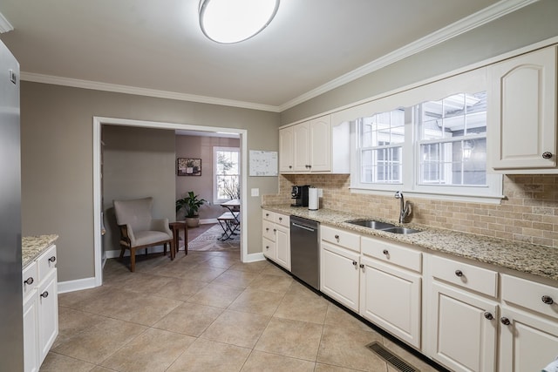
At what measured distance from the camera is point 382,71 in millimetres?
2680

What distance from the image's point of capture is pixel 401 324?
2.08 metres

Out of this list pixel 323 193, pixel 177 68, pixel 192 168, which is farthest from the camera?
pixel 192 168

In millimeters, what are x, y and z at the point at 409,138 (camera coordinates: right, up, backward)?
(1307, 481, -2732)

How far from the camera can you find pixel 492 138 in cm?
176

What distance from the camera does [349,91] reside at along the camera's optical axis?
3088 mm

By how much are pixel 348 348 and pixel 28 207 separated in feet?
12.0

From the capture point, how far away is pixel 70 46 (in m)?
2.41

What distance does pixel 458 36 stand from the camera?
206 centimetres

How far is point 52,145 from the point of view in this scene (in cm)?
316

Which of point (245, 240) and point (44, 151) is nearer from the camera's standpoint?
point (44, 151)

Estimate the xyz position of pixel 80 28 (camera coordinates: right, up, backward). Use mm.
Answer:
(-1535, 1221, -2109)

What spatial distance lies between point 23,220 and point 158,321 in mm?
2008

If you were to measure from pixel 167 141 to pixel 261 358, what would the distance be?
163 inches

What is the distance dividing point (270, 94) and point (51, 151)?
2749 mm

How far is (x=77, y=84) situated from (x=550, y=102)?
14.2 ft

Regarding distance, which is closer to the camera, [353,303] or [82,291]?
[353,303]

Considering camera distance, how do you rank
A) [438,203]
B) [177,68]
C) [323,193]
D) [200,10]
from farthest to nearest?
[323,193], [177,68], [438,203], [200,10]

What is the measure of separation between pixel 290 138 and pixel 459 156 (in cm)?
227

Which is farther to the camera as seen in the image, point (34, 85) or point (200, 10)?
point (34, 85)

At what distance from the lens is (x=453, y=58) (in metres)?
2.10

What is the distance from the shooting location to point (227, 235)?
6.11m

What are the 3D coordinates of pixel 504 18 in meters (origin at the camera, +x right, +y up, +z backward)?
(1.50, 1.11, -1.81)
